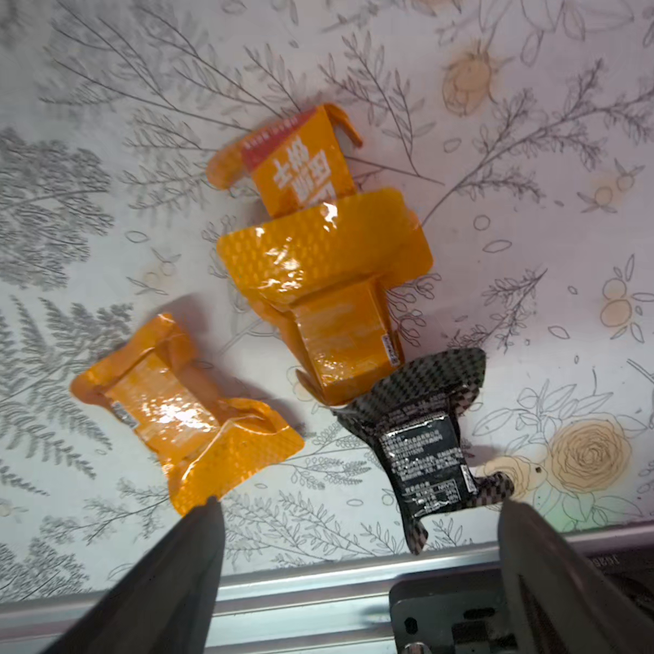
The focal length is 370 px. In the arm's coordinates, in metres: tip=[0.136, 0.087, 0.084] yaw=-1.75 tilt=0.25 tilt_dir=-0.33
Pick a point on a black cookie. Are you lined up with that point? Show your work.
Black cookie: pixel (430, 453)
Spot straight below the gripper: (353, 414)
Offset right in the image ≈ 0.035 m
Offset up in the image ≈ -0.018 m
Image right, in the arm's axes = (cos(yaw), sin(yaw)) = (cos(-1.75), sin(-1.75)) = (-0.178, -0.984)
Image up, in the arm's axes = (-sin(yaw), cos(yaw)) = (0.984, -0.178)
Move = offset right × image right + offset up × image up = 0.035 × (-0.178, -0.984) + (-0.018) × (0.984, -0.178) = (-0.024, -0.031) m
Goal = tip + move = (0.136, 0.087) + (-0.024, -0.031) = (0.112, 0.056) m
Length of the move = √((-0.024)² + (-0.031)²) = 0.039 m
Lined up (within 0.02 m)? 0.039 ≥ 0.02, so no
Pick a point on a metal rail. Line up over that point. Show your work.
Metal rail: pixel (295, 588)
Spot straight below the gripper: (353, 414)
Offset right in the image ≈ -0.030 m
Offset up in the image ≈ -0.107 m
Image right, in the arm's axes = (cos(yaw), sin(yaw)) = (cos(-1.75), sin(-1.75)) = (-0.178, -0.984)
Image up, in the arm's axes = (-sin(yaw), cos(yaw)) = (0.984, -0.178)
Move = offset right × image right + offset up × image up = -0.030 × (-0.178, -0.984) + (-0.107) × (0.984, -0.178) = (-0.100, 0.049) m
Goal = tip + move = (0.136, 0.087) + (-0.100, 0.049) = (0.036, 0.136) m
Length of the move = √((-0.100)² + 0.049²) = 0.111 m
Lined up to begin with (within 0.02 m)? 0.111 ≥ 0.02, so no
